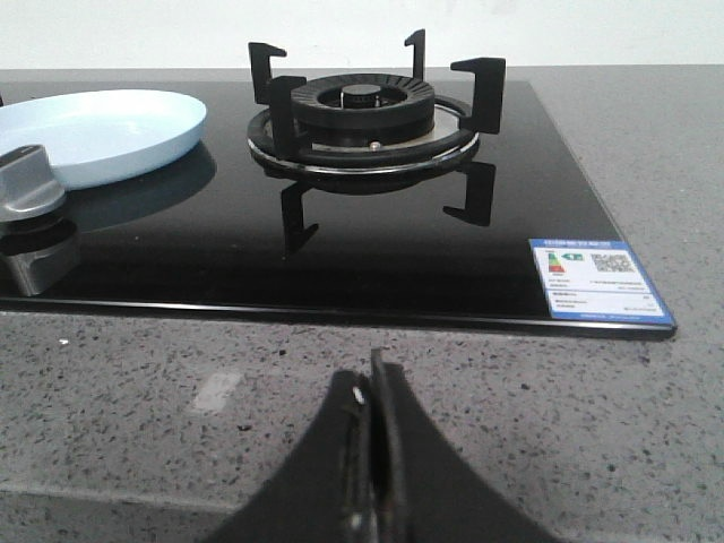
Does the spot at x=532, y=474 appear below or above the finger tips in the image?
below
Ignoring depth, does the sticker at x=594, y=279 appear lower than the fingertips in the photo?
no
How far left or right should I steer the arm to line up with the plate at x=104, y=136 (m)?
left: 0.200 m
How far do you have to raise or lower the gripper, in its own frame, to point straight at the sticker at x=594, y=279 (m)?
down: 0.025 m
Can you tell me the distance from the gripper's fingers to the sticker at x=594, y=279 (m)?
around 0.167 m
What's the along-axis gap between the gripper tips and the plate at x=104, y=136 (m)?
around 0.336 m
